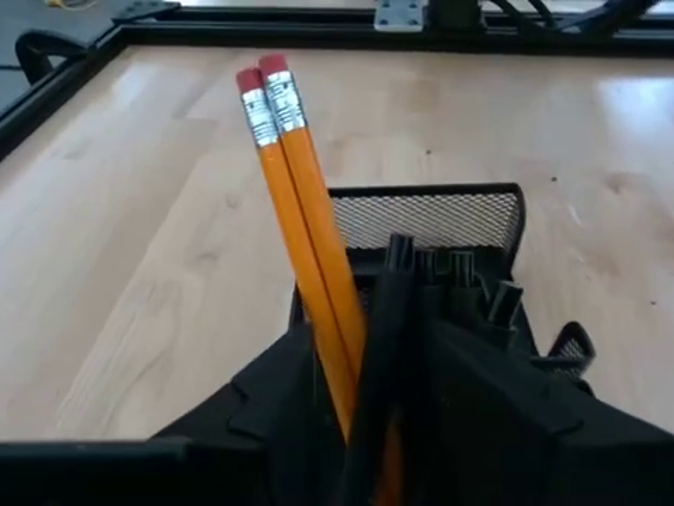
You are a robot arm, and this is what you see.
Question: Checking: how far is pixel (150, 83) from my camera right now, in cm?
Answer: 44.2

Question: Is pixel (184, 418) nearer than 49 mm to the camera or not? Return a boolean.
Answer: false

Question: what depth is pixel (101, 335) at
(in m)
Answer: 0.238

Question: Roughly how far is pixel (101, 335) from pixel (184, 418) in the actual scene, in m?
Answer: 0.204

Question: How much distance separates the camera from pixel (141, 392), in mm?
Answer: 215

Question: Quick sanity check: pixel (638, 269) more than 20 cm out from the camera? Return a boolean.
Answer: true

